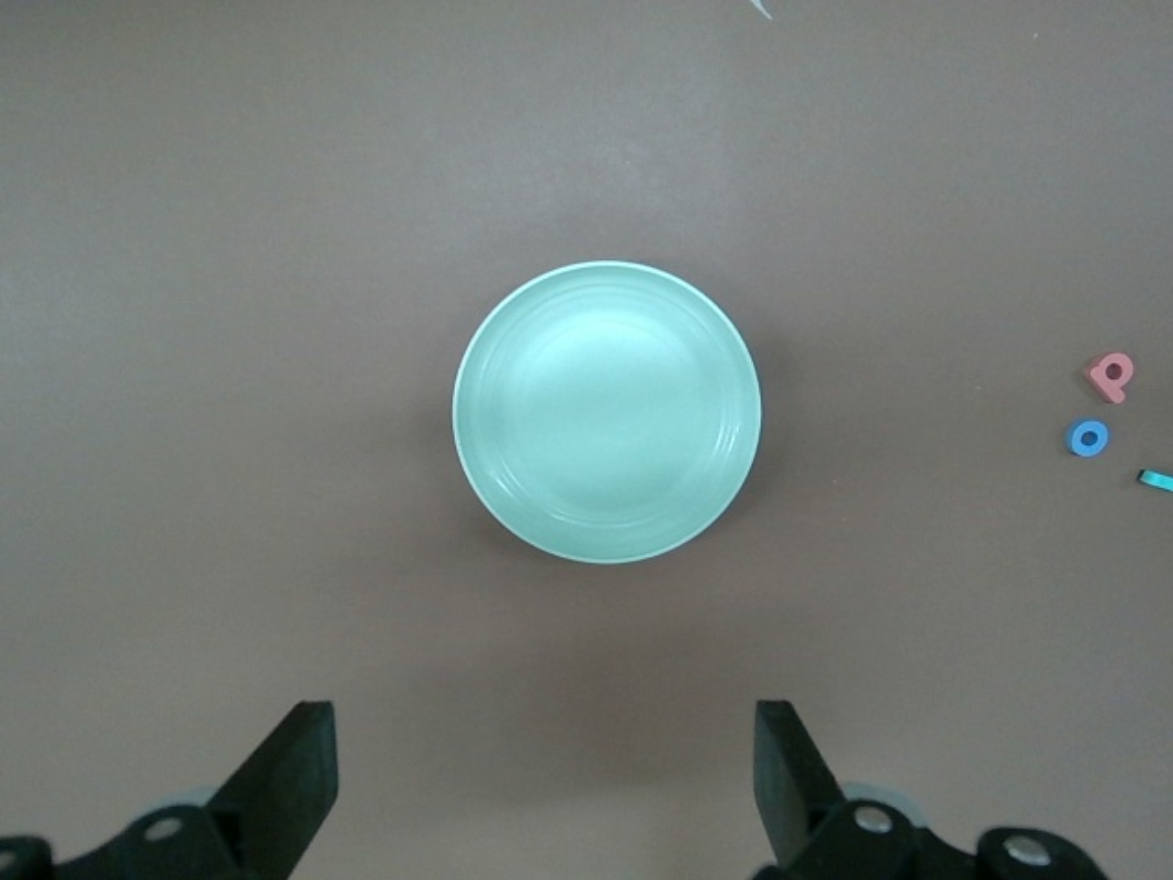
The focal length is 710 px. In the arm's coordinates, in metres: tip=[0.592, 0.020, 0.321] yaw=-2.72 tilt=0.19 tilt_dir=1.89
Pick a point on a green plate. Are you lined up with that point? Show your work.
Green plate: pixel (607, 413)
Going straight down, the gripper lands at: (585, 409)
Gap right in the picture ≈ 0.014 m
Gap up in the picture ≈ -0.002 m
Picture right, in the arm's axes = (cos(yaw), sin(yaw)) = (cos(-2.72), sin(-2.72)) = (-0.912, -0.409)
Picture up, in the arm's axes = (-sin(yaw), cos(yaw)) = (0.409, -0.912)
Move = gap right × picture right + gap up × picture up = 0.014 × (-0.912, -0.409) + (-0.002) × (0.409, -0.912) = (-0.014, -0.004) m
Goal = tip + move = (0.592, 0.020) + (-0.014, -0.004) = (0.578, 0.016) m
Length of the move = √((-0.014)² + (-0.004)²) = 0.015 m
Lined up (within 0.02 m)? 0.015 < 0.02, so yes
